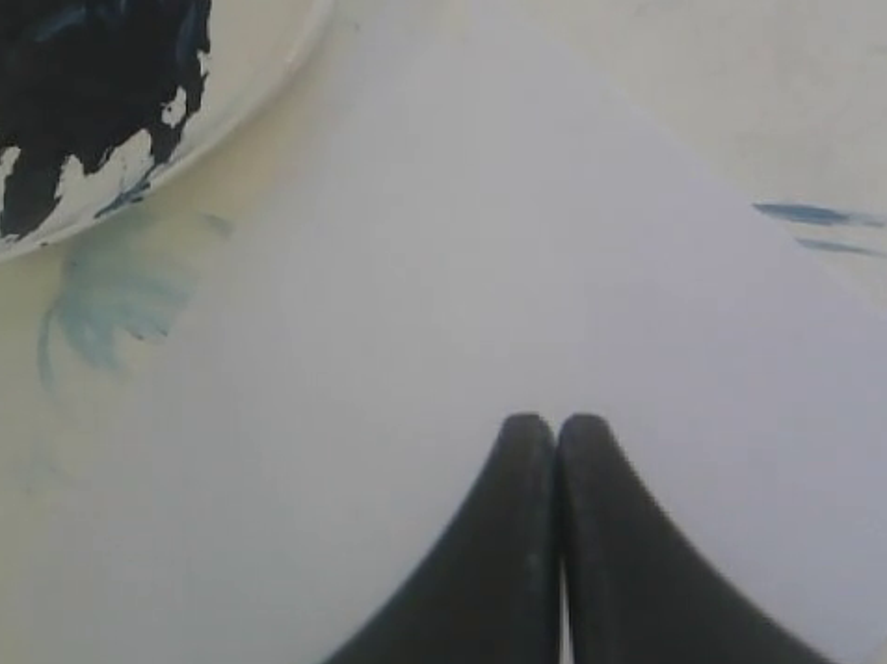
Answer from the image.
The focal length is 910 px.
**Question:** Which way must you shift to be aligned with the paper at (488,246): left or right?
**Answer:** Left, I think.

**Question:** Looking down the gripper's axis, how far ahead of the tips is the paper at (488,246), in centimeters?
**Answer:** Roughly 12.0 centimeters ahead of the tips.

